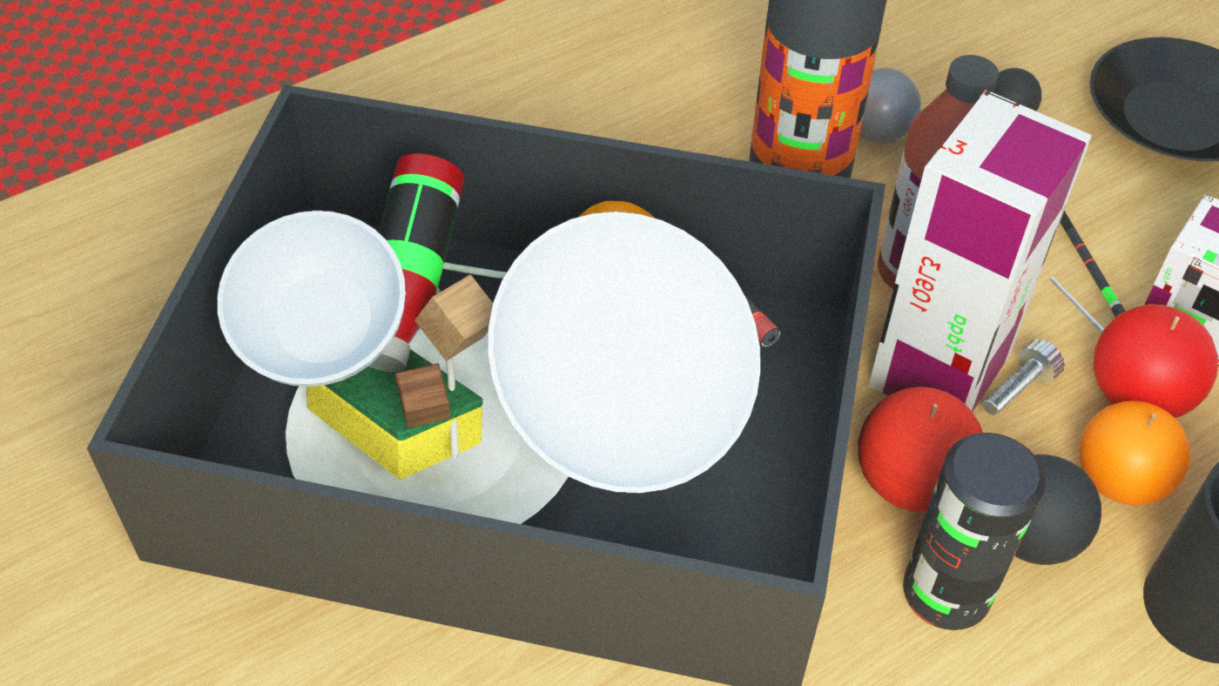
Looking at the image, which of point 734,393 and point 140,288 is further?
point 140,288

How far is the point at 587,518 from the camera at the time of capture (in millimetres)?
894

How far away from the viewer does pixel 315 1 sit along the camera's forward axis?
88.75 inches

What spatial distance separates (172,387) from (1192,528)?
1.929 ft

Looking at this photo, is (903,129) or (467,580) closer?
(467,580)

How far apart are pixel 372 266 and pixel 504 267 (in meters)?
0.161

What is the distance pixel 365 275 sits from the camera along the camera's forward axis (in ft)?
2.889

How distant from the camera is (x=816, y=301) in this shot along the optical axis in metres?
1.003

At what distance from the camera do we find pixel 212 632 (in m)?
0.845

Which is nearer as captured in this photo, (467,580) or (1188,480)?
(467,580)

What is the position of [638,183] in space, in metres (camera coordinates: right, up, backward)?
(0.019, 0.105, -0.952)

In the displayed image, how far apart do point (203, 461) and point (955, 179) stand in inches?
17.19

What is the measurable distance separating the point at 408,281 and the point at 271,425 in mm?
142

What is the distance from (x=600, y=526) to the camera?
890 millimetres

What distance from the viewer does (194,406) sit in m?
0.896

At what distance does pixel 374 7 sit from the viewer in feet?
7.372

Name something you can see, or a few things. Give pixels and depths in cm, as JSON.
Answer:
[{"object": "cube", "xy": [456, 318], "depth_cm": 86.0}, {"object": "bolt", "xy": [1033, 368], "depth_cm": 95.1}]

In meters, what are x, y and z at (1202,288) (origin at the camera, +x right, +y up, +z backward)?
(0.386, 0.035, -0.943)
